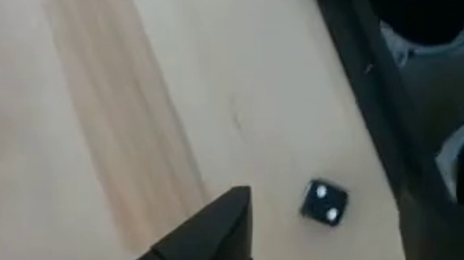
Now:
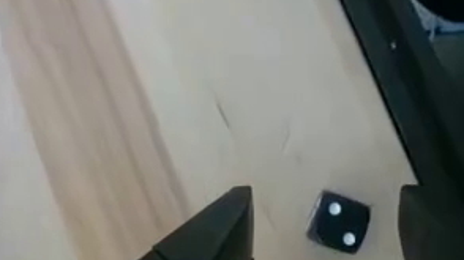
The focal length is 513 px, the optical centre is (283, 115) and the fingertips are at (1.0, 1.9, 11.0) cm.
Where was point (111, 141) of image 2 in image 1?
[147, 140]
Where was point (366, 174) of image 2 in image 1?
[346, 168]
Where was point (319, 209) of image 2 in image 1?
[309, 192]
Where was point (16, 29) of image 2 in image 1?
[71, 48]
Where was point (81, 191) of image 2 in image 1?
[122, 179]
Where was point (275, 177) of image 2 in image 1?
[274, 172]
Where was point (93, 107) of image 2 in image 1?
[133, 114]
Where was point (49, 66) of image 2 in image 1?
[97, 80]
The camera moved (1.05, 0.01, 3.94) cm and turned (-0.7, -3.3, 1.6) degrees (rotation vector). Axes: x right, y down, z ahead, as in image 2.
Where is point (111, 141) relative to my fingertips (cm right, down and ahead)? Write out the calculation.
In image 1: (147, 140)
Lens distortion: small
Without the rotation = (147, 140) rotated by (0.7, 3.3, -1.6) degrees = (179, 137)
Disparity in x = 179 - 111 = 68 px
Pixels from centre = 179 - 283 = -104 px
Depth = (focal length × move right - pixels from centre × move ahead) / disparity = (513 × 1.05 - (-104) × 3.94) / 68 = (538.65 - (-409.76)) / 68 = 948.41 / 68 = 13.9 cm
Right of the camera = (x - centre x) × depth / focal length = (111 - 283) × 13.9 / 513 = -4.7 cm
Down from the camera = (y - centre y) × depth / focal length = (141 - 115) × 13.9 / 513 = 0.7 cm
From the fingertips = (right, down, depth) - fingertips = (-4.7, 0.7, 13.9) - (1.0, 1.9, 11.0) = (-5.7, -1.2, 2.9) cm
Between the fingers? no
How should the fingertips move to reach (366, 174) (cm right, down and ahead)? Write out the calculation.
In image 1: (346, 168)
Lens distortion: small, but the point shifts too little to triangulate reliably
Depth by eye ≈ 14.4 cm
Right of the camera = (x - centre x) × depth / focal length = (366 - 283) × 14.4 / 513 = 2.3 cm
Down from the camera = (y - centre y) × depth / focal length = (174 - 115) × 14.4 / 513 = 1.7 cm
From the fingertips = (right, down, depth) - fingertips = (2.3, 1.7, 14.4) - (1.0, 1.9, 11.0) = (1.3, -0.2, 3.4) cm
Between the fingers? no
